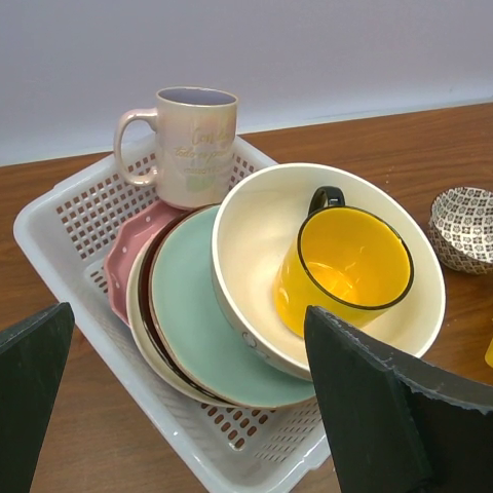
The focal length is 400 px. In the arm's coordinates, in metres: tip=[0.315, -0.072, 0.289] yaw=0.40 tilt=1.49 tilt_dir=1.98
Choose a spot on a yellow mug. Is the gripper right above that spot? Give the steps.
Yellow mug: at (347, 264)
Where the gripper would land: (199, 437)
Error right in the picture ≈ 0.130 m
Error up in the picture ≈ 0.133 m
Picture right, in the arm's axes = (cos(yaw), sin(yaw)) = (cos(0.40), sin(0.40)) = (0.921, 0.389)
Picture up, in the arm's axes = (-sin(yaw), cos(yaw)) = (-0.389, 0.921)
Move = error right × picture right + error up × picture up = 0.130 × (0.921, 0.389) + 0.133 × (-0.389, 0.921) = (0.068, 0.173) m
Target = tip + move = (0.315, -0.072) + (0.068, 0.173) = (0.383, 0.101) m
Length of the move = √(0.068² + 0.173²) = 0.186 m
Lined up (within 0.02 m)? 0.186 ≥ 0.02, so no
